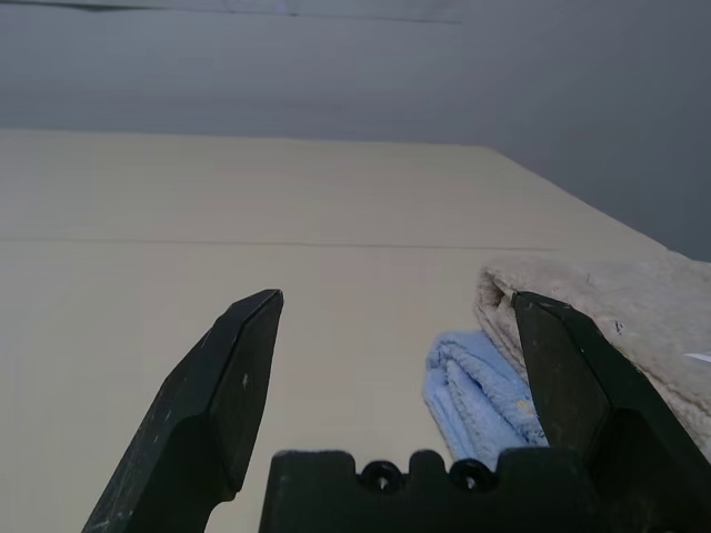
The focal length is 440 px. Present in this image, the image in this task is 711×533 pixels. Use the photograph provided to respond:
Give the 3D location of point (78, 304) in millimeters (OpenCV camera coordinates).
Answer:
(-186, 25, 300)

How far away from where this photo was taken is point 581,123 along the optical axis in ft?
3.18

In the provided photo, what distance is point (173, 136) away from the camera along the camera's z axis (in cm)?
87.2

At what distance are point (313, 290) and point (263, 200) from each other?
9.43 inches

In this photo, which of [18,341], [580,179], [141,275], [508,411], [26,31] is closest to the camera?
[508,411]

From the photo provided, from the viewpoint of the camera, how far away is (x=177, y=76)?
820 millimetres

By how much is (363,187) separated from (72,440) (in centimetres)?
49.0

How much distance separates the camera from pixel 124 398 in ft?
0.72

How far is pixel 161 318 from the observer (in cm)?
29.0

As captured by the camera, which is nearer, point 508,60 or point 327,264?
point 327,264

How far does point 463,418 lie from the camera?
191 millimetres

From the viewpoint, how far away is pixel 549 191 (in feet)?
2.19

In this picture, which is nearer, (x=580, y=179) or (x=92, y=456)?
(x=92, y=456)

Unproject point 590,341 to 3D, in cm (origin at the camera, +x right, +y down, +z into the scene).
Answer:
(5.1, 1.6, 9.2)

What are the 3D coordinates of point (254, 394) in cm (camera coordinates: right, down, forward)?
(-2.2, 2.9, 10.2)

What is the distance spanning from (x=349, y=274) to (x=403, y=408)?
0.16 meters

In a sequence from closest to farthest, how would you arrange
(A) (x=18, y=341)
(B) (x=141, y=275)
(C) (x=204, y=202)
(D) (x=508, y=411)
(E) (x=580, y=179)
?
(D) (x=508, y=411)
(A) (x=18, y=341)
(B) (x=141, y=275)
(C) (x=204, y=202)
(E) (x=580, y=179)

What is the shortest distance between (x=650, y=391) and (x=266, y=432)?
0.544 ft

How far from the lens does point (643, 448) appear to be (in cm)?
7.3

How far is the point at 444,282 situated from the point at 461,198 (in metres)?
0.27

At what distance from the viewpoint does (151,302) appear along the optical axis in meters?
0.31

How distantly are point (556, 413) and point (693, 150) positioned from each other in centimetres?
127.0
